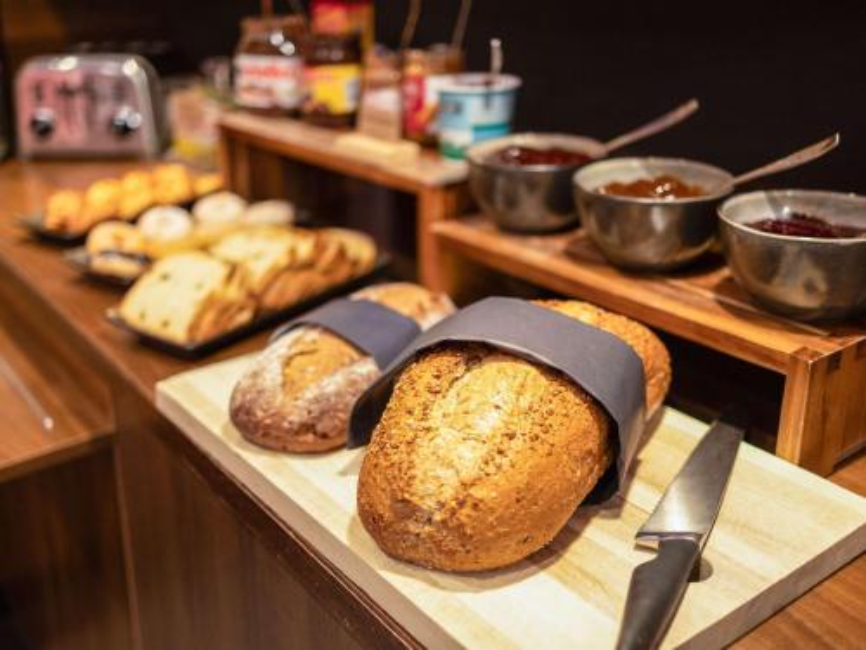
Prompt: i need the depth for the loaf of bread at [492, 451]
Report lengths in inches.
Response: approx. 38 in

Prompt: For this image, is the metal mixing bowl at [650, 217] less than 60 in away from the camera?
Response: yes

Prompt: Report the depth difference of point [187, 285] with respect to the grey paper sleeve at [539, 347]. Report lengths in inches.
Response: approx. 13 in

Prompt: Can you tell how far point [622, 288] is from the camera in inches?
Response: approx. 47 in

